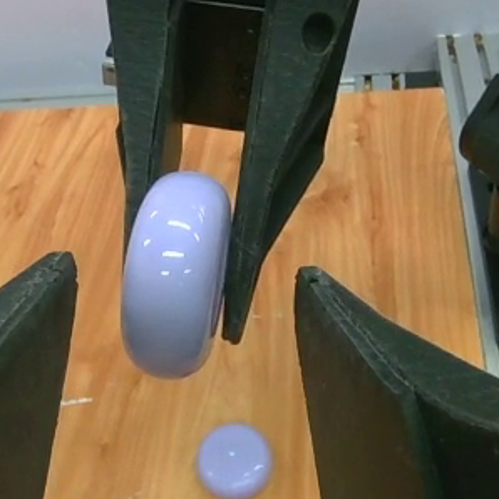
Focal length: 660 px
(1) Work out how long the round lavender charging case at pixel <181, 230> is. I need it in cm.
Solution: about 4.7 cm
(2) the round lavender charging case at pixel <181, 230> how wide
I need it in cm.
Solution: about 2.2 cm
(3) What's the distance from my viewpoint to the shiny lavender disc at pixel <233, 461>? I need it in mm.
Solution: about 421 mm
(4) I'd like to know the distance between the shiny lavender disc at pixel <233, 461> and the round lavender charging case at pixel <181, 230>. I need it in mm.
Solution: about 329 mm
